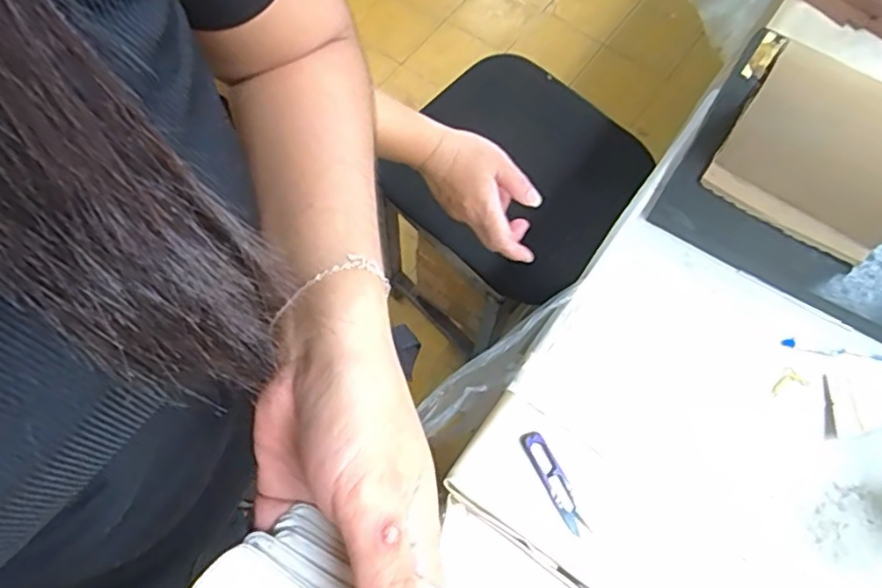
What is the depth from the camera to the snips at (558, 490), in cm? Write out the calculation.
Opposite edges: (526, 432), (581, 535)
Physical size parallel to the image plane ≈ 10.4 cm
Apparent size = √((581 - 526)² + (535 - 432)²) = 117 px
Focal length ≈ 630 px
Distance = focal length · physical size / apparent size = 630 · 10.4 / 117 = 56.0 cm
